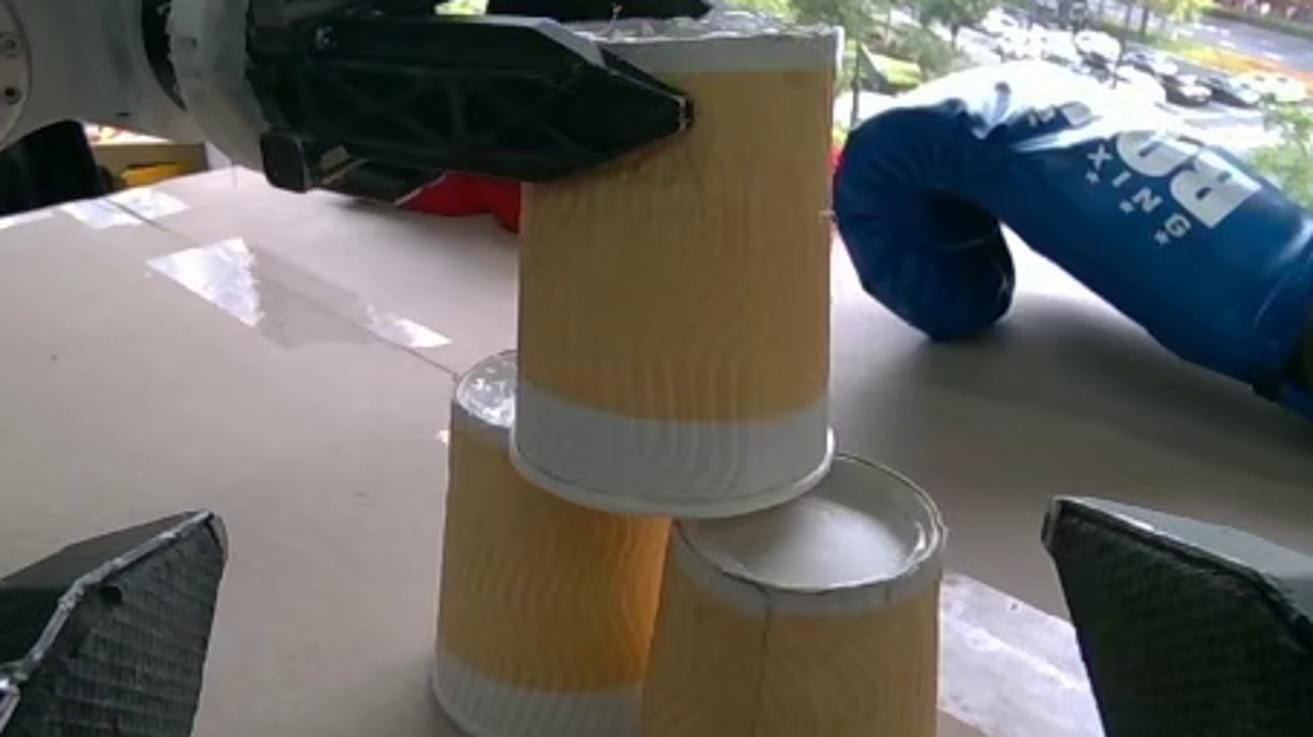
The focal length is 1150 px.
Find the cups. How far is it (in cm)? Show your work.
Location: (785, 706)
Edges: (647, 704), (936, 715)
Span in the image = √((936 − 647)² + (715 − 704)²) = 289 px
Actual span ≈ 5.8 cm
Distance from the camera = focal length × actual span / span in the image = 1150 × 5.8 / 289 = 23.1 cm
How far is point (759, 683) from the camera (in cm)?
21.8
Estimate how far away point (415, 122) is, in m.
0.22
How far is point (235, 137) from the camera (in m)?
0.27
